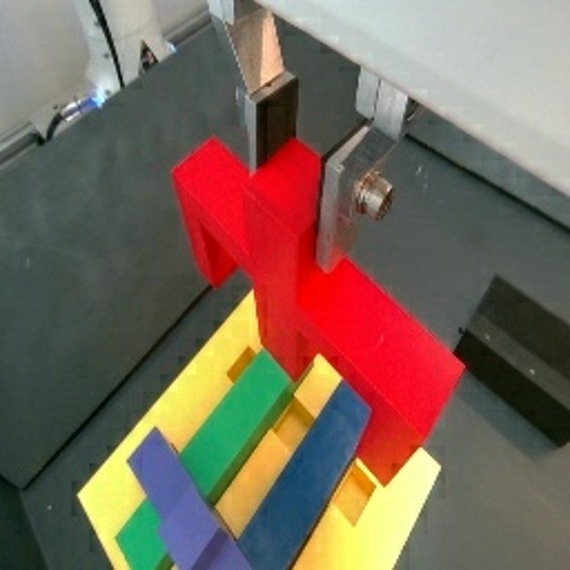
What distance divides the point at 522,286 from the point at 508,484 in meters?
0.196

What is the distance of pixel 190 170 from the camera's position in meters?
0.194

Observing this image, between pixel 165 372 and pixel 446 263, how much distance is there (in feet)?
1.236

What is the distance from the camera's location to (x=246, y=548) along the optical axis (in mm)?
259

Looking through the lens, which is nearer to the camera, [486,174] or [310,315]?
[310,315]

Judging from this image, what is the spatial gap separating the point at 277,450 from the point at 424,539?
153mm

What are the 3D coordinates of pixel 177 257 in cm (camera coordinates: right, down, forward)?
(-12.8, -2.9, 44.2)

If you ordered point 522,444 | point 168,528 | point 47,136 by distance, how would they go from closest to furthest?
point 168,528, point 522,444, point 47,136

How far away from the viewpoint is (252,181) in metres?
0.139

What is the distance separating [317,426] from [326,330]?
0.552 feet

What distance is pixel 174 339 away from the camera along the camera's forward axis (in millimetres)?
439

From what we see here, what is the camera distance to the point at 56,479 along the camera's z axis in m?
0.371

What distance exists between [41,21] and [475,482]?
951 millimetres

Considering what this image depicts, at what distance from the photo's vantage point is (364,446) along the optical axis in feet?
0.575

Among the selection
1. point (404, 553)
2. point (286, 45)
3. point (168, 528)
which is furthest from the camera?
point (286, 45)

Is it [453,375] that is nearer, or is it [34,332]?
[453,375]

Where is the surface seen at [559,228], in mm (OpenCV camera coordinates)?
(389, -61, 477)

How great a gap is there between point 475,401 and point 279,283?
326 millimetres

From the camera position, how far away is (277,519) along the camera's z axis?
0.267m

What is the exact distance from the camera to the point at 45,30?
72.0 centimetres

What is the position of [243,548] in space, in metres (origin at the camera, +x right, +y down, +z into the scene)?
(-0.026, 0.147, 0.259)

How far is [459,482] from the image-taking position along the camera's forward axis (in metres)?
0.345

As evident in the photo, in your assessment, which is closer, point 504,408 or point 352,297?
point 352,297
